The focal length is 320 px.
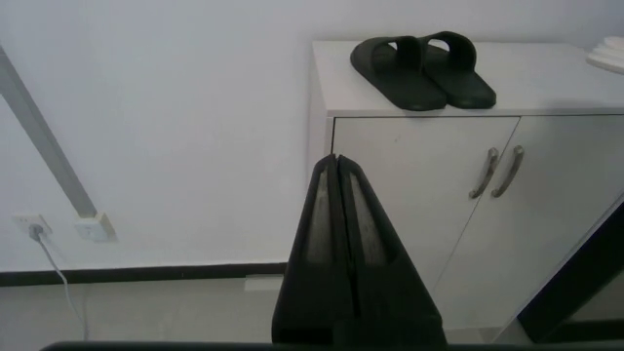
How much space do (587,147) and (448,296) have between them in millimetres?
366

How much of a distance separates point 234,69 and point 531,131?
46.0 cm

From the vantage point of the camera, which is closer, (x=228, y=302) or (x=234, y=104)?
(x=234, y=104)

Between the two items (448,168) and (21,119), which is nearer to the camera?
(448,168)

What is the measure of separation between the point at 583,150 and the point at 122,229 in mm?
911

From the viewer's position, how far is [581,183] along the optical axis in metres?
0.455

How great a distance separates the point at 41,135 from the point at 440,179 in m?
0.695

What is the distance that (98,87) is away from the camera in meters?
0.552

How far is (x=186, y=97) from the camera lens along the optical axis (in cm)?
57.9

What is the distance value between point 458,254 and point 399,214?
174 mm

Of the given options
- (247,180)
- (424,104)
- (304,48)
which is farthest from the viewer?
(247,180)

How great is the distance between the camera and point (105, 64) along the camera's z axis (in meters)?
0.531

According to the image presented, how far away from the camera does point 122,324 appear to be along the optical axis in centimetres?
82.1

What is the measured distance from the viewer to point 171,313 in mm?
845

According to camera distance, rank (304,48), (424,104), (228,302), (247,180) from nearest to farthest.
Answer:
(424,104) < (304,48) < (247,180) < (228,302)

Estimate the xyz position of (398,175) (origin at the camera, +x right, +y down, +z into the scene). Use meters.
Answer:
(0.113, -0.004, 0.404)

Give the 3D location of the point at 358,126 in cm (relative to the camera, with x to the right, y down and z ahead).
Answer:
(5.3, -5.7, 34.8)

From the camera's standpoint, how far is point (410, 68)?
1.322 feet

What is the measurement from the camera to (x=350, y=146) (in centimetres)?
36.5

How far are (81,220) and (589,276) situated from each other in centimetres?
111.2

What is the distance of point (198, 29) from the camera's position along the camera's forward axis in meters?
0.513

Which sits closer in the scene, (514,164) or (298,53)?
(514,164)

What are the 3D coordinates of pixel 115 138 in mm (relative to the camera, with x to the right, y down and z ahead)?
(-379, -76, 616)
